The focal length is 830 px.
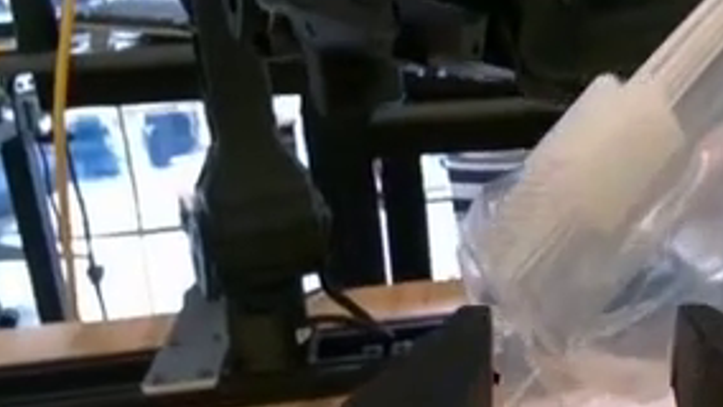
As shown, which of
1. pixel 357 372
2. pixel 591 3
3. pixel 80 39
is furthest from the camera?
pixel 80 39

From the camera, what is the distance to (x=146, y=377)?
2.032 ft

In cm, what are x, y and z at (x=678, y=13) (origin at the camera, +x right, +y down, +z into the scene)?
(7.6, -4.5, 18.7)

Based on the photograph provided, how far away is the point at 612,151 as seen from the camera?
12.7cm

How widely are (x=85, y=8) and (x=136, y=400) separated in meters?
0.557

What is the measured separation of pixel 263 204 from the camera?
0.534m

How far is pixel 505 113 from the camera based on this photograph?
879 millimetres

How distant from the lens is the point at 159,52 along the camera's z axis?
37.71 inches

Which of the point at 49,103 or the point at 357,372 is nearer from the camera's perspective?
the point at 357,372

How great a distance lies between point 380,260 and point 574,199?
85.6 centimetres

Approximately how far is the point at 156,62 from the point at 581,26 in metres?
0.812

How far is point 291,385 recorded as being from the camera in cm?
58.4

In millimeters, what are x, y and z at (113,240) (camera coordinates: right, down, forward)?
(-860, 131, 3090)

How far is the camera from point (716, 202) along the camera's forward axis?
13.3 centimetres

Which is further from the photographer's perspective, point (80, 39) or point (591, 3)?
point (80, 39)

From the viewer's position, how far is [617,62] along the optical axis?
19.5cm

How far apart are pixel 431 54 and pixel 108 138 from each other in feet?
10.112

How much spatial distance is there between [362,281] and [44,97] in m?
0.416

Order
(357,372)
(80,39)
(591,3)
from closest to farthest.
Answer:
(591,3)
(357,372)
(80,39)

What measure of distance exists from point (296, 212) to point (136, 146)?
2690mm

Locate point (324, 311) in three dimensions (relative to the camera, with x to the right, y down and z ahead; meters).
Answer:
(-0.027, 0.089, 0.691)

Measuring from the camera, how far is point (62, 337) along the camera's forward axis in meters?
0.708

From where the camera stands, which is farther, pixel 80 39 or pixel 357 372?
pixel 80 39
